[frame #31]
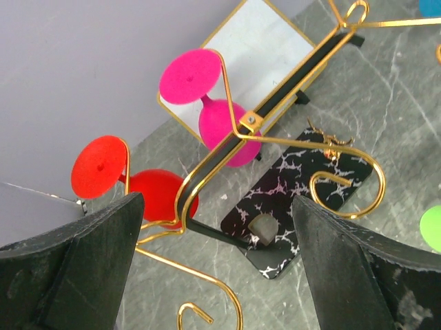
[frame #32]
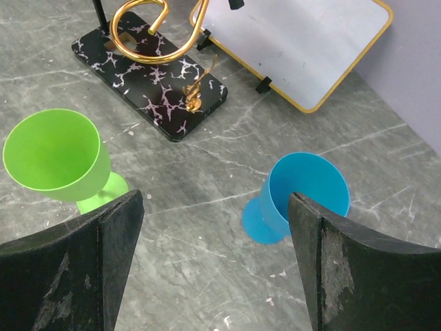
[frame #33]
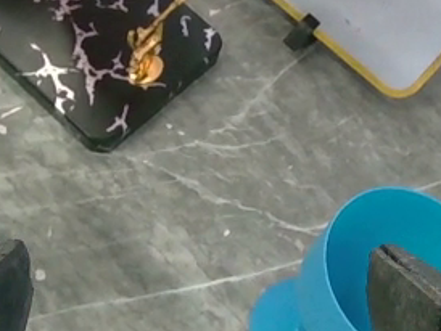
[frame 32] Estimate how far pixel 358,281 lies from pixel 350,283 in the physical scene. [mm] Around 5 millimetres, point to point.
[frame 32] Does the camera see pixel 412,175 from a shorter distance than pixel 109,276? No
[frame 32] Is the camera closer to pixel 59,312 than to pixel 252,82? Yes
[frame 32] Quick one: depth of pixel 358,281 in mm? Around 76 millimetres.
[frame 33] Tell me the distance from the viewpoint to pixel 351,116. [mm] It's 517 millimetres away.
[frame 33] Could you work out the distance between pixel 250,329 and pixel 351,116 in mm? Around 197 millimetres, point to point.
